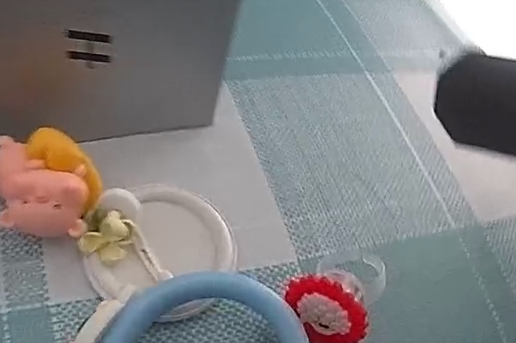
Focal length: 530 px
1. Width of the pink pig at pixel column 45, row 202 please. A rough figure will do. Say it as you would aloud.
two centimetres
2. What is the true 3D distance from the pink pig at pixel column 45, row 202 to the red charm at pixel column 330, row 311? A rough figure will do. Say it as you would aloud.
eight centimetres
